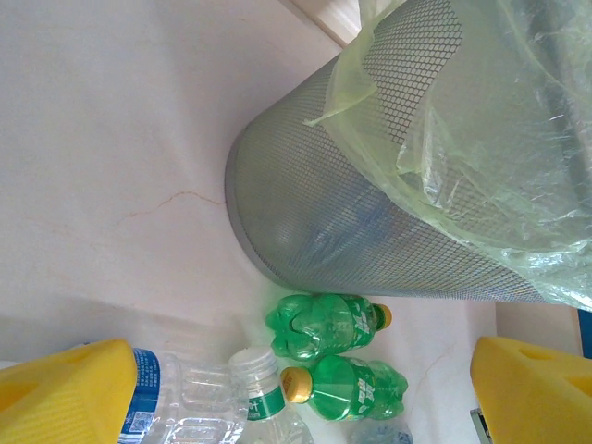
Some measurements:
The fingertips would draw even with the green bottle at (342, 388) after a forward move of 17.5 cm.
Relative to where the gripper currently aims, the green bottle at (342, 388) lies 4.1 cm right and 22.2 cm down.
